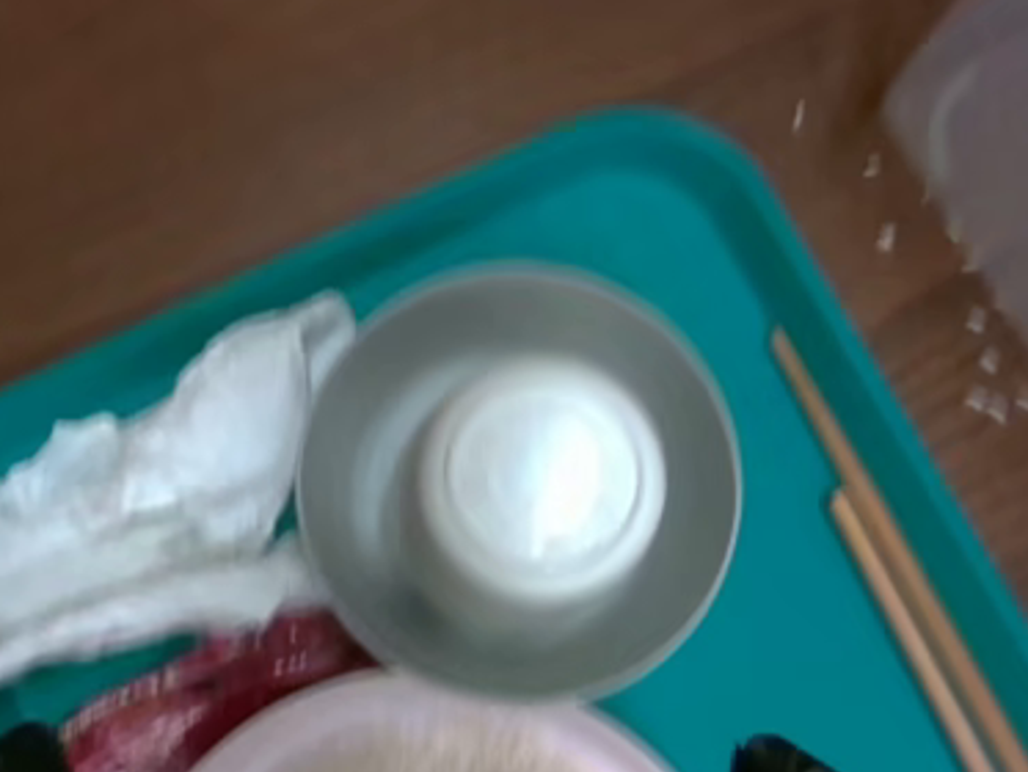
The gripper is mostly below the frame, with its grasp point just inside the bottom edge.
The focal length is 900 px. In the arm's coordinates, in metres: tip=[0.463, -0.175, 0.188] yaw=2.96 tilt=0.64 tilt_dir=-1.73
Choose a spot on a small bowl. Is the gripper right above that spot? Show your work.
Small bowl: at (458, 618)
Going straight down, the gripper lands at: (409, 680)
Gap right in the picture ≈ 0.012 m
Gap up in the picture ≈ 0.016 m
Picture right, in the arm's axes = (cos(yaw), sin(yaw)) = (cos(2.96), sin(2.96)) = (-0.984, 0.181)
Picture up, in the arm's axes = (-sin(yaw), cos(yaw)) = (-0.181, -0.984)
Move = gap right × picture right + gap up × picture up = 0.012 × (-0.984, 0.181) + 0.016 × (-0.181, -0.984) = (-0.015, -0.014) m
Goal = tip + move = (0.463, -0.175) + (-0.015, -0.014) = (0.448, -0.189) m
Length of the move = √((-0.015)² + (-0.014)²) = 0.021 m
Lined up (within 0.02 m)? 0.021 ≥ 0.02, so no
